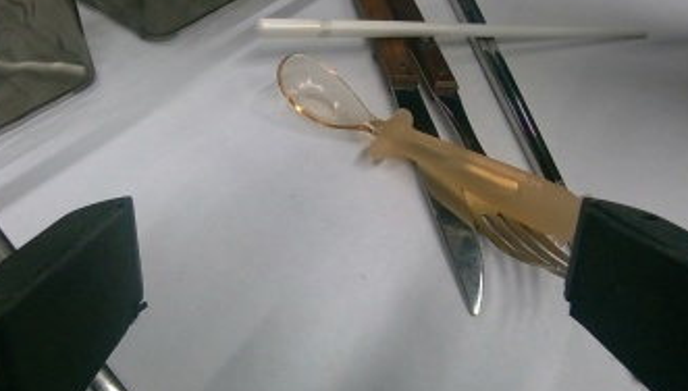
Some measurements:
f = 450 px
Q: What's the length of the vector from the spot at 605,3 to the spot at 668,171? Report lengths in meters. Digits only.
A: 0.157
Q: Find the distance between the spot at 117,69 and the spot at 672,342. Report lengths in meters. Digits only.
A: 0.208
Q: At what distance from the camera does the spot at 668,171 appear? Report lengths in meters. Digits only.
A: 0.216
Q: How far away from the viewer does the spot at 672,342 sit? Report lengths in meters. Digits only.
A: 0.068
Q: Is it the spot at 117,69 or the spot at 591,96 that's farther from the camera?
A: spot at 591,96
